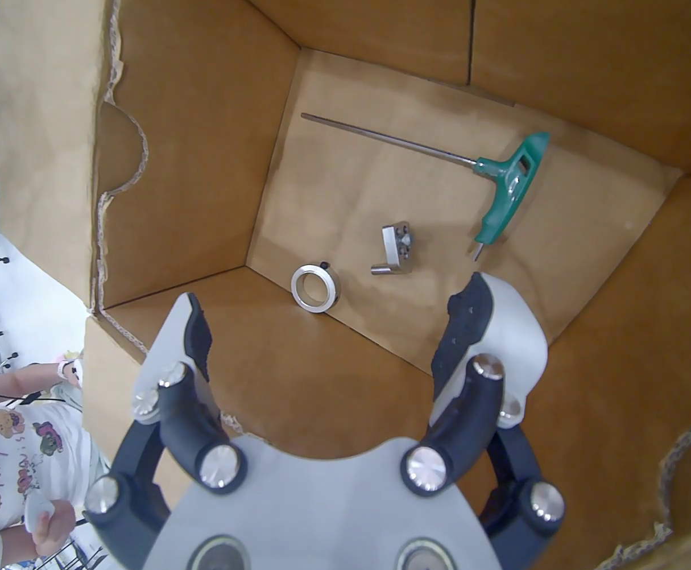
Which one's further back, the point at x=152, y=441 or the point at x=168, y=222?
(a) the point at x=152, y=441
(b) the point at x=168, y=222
(b)
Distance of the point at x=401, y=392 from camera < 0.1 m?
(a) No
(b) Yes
(a)
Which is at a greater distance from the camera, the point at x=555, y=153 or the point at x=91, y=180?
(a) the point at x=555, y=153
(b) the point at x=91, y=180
(a)
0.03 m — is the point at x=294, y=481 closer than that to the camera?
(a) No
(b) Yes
(a)
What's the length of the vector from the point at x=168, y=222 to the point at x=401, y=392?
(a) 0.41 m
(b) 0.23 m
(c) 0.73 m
(b)
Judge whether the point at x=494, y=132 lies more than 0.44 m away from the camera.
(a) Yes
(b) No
(b)
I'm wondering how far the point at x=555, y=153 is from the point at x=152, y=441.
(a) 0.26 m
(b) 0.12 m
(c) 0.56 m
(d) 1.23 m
(a)
